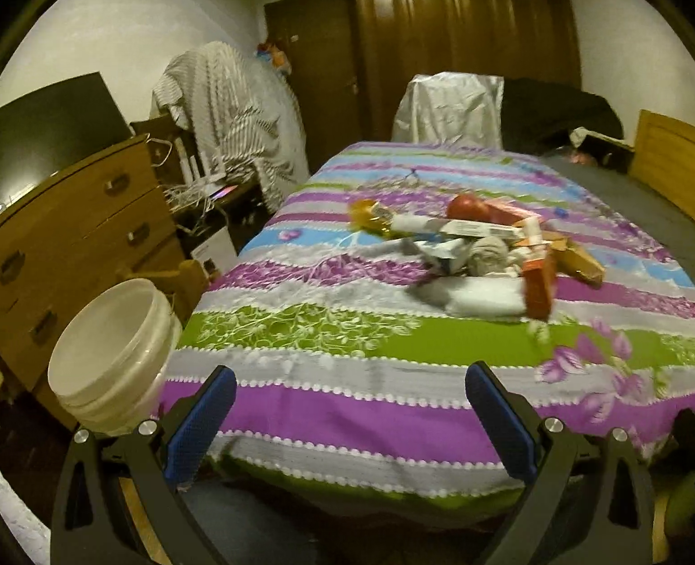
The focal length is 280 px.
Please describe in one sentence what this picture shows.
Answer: The picture shows a gripper with two blue-padded jaws facing a pile of assorted small items on a striped floral cover, in a room with a wooden chest of drawers, white plastic tubs and cloth-draped furniture.
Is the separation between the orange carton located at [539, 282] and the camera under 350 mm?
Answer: Yes.
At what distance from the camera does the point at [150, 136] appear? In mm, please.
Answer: 987 mm.
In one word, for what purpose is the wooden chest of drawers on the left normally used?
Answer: Storage
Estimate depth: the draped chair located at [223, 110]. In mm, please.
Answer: 1175 mm.
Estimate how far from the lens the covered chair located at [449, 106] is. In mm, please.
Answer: 1365 mm.
